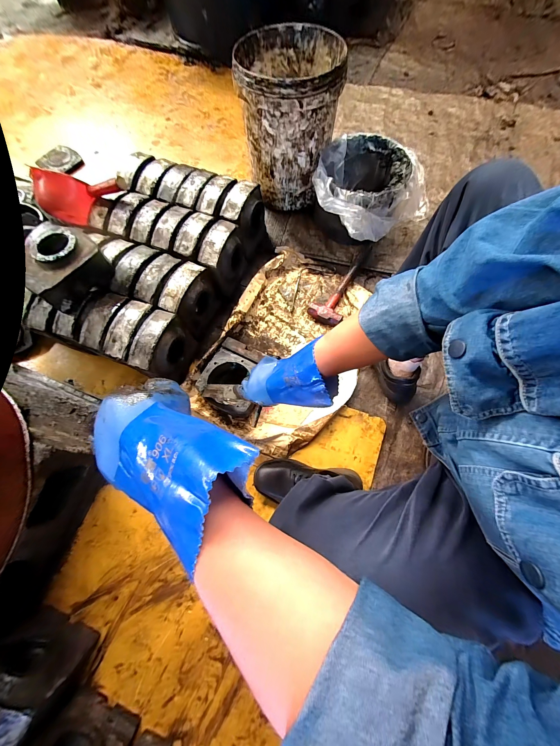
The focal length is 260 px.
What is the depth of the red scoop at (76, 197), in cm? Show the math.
Edge pixels: (30, 177), (122, 190)
Actual size ≈ 25.9 cm
Size in pixels = √((122 - 30)² + (190 - 177)²) = 93 px
Distance = focal length × actual size / size in pixels = 260 × 25.9 / 93 = 72.4 cm
